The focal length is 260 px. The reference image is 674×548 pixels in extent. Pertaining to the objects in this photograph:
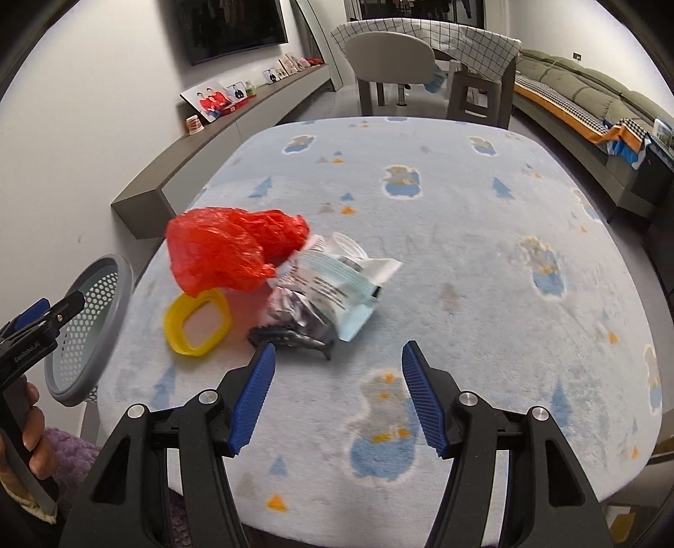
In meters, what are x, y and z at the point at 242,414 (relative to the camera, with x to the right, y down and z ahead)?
(-0.031, 0.041, 0.072)

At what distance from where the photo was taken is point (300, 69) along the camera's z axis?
5.664 feet

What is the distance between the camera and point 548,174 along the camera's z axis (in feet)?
1.04

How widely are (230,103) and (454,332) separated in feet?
4.83

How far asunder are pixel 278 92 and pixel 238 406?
5.557 feet

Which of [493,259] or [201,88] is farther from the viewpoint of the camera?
[201,88]

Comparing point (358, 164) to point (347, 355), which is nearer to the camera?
point (347, 355)

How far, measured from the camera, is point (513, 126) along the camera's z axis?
1.53m

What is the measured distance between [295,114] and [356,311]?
221.5cm

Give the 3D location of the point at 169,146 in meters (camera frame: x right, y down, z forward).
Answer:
(-0.762, -0.637, 0.853)

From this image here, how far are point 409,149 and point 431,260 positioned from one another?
248 millimetres

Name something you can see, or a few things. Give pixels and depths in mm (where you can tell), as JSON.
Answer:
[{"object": "crumpled red plastic bag", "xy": [227, 249], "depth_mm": 169}, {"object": "dark foil scrap", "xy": [291, 333], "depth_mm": 189}, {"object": "light blue patterned table cover", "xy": [463, 252], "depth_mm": 239}, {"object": "yellow lid ring", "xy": [198, 322]}]

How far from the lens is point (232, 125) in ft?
2.89

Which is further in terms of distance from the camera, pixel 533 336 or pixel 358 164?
pixel 358 164

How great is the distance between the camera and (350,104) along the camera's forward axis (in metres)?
2.00

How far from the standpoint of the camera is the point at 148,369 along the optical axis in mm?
203

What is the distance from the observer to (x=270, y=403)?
179 millimetres

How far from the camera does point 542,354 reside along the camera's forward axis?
6.51 inches
